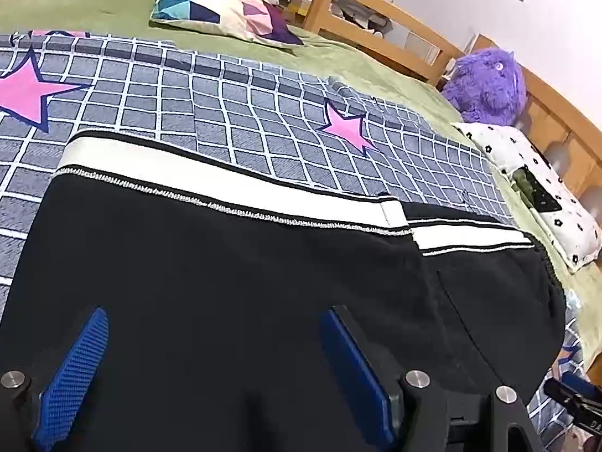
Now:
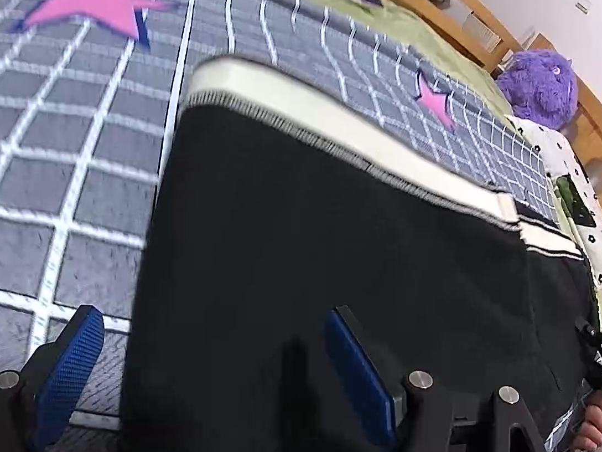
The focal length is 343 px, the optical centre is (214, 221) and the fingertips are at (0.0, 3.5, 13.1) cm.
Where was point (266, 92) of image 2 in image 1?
[111, 156]
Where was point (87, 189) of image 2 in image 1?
out of view
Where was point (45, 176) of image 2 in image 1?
out of view
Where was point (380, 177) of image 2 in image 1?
[223, 210]
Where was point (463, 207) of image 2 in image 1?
[328, 222]
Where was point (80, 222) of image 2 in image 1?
out of view
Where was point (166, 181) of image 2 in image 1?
[32, 237]
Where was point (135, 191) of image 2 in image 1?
[16, 246]
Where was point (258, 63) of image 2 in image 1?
[106, 135]
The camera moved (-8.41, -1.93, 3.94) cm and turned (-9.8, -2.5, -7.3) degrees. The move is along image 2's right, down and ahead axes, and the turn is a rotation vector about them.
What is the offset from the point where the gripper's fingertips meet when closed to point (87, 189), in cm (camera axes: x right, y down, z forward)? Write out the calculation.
Match in image 1: out of view, so can't triangulate
Depth ≈ 15.8 cm
Right of the camera ≈ -6.2 cm
Down from the camera ≈ -1.6 cm
From the fingertips = (right, down, depth) - fingertips = (-6.2, -1.6, 15.8) - (0.0, 3.5, 13.1) = (-6.2, -5.1, 2.7) cm
If I closed now, would that point be between the fingertips? no
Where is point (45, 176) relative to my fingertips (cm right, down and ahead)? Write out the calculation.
Match in image 1: out of view, so can't triangulate
Depth ≈ 15.3 cm
Right of the camera ≈ -8.4 cm
Down from the camera ≈ -2.2 cm
From the fingertips = (right, down, depth) - fingertips = (-8.4, -2.2, 15.3) - (0.0, 3.5, 13.1) = (-8.4, -5.7, 2.2) cm
If I closed now, would that point be between the fingertips? no
